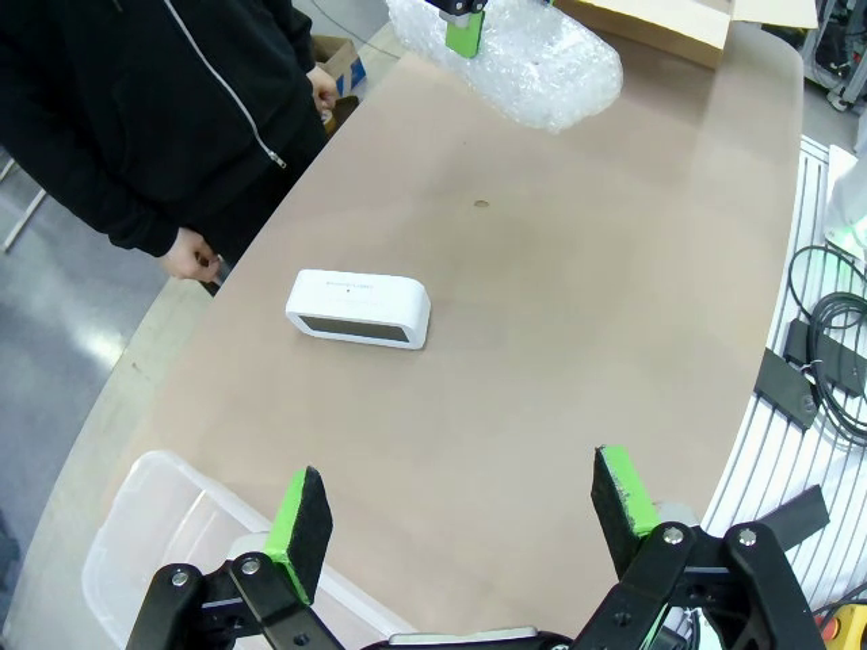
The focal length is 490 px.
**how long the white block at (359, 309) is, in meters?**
Somewhere around 0.140 meters.

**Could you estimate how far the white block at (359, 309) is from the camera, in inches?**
Maybe 17.7 inches.

